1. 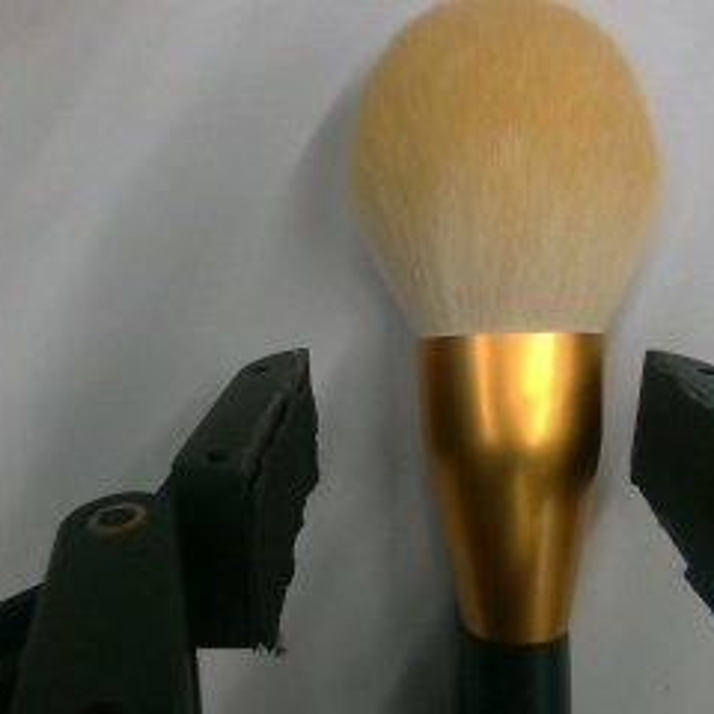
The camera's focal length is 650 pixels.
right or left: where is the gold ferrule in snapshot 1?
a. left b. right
b
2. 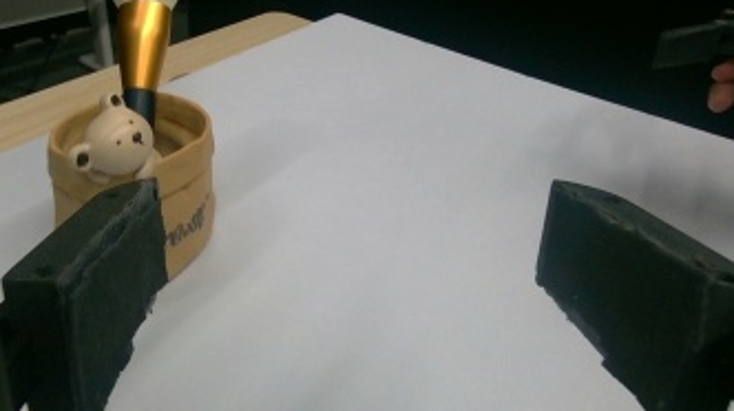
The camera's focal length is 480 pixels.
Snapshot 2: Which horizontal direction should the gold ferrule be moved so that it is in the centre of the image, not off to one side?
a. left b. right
b
